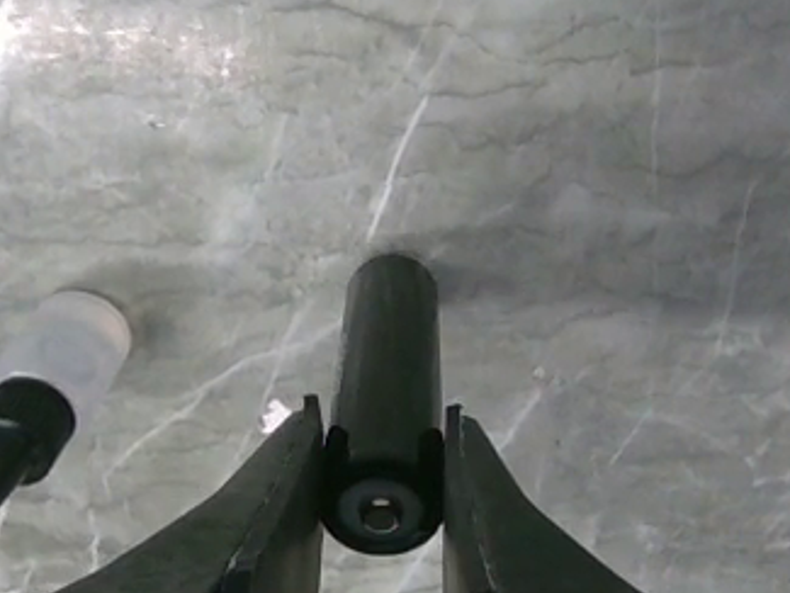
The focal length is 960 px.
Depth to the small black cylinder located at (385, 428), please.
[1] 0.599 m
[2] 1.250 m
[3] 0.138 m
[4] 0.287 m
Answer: [3]
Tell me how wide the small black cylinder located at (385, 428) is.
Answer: 0.017 m
